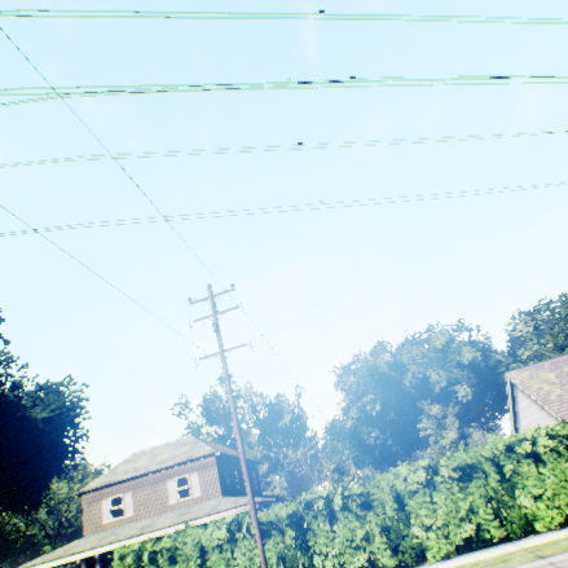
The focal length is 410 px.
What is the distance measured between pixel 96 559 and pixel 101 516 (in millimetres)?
3832

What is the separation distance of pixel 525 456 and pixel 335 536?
7.80m

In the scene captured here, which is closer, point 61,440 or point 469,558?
point 469,558

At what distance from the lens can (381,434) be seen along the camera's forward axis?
60.3m

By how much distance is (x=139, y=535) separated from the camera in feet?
77.7

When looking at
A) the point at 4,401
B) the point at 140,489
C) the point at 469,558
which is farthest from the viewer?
the point at 4,401

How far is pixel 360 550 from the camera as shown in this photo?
1311cm

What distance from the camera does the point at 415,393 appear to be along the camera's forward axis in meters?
66.1

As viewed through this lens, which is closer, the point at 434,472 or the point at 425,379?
the point at 434,472

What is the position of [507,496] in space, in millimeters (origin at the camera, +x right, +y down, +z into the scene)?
(7914, 7584, 13473)

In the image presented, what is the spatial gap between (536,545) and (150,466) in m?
25.4

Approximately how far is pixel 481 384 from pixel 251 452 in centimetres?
4259

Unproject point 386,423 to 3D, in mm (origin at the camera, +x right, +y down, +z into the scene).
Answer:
(15355, 21399, 59123)

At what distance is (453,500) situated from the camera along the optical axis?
43.0 ft

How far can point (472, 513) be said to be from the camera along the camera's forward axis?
12.9 m

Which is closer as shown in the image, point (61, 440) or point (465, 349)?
point (61, 440)

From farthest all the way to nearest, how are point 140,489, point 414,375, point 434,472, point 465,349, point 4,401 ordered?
point 465,349, point 414,375, point 4,401, point 140,489, point 434,472

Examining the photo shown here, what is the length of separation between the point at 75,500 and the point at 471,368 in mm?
73241

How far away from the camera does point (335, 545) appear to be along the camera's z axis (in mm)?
13152

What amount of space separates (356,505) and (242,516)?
4237mm

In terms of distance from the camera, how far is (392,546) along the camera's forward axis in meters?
13.1

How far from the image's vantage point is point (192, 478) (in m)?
27.6

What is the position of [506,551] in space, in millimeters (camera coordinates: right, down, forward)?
(6632, 8042, 11159)
